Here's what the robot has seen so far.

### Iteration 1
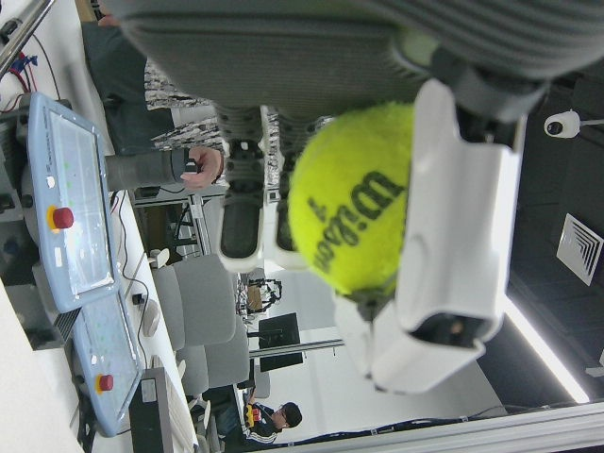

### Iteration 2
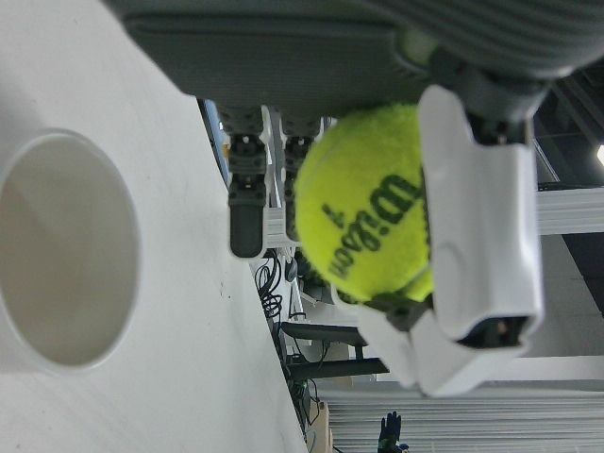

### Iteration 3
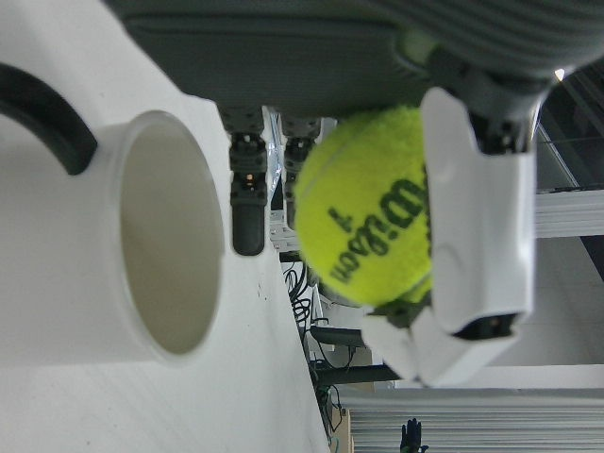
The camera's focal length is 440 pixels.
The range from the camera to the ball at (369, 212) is 4 inches.
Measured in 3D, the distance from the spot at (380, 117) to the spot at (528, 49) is 2 inches.
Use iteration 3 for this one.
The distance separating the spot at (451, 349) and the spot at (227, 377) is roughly 17 inches.
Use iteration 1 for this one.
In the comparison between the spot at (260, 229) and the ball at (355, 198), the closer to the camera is the ball at (355, 198).
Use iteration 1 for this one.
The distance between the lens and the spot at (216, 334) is 85 inches.
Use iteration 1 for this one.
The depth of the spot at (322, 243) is 4 inches.
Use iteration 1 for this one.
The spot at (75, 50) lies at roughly 43 inches from the camera.
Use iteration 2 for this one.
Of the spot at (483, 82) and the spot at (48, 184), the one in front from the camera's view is the spot at (483, 82).
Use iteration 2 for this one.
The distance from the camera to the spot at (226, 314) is 25 inches.
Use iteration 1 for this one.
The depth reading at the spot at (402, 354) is 3 inches.
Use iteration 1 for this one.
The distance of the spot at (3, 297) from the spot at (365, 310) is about 20 inches.
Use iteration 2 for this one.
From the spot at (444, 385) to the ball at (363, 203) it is 2 inches.
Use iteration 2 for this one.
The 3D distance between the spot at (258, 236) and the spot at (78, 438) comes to 9 inches.
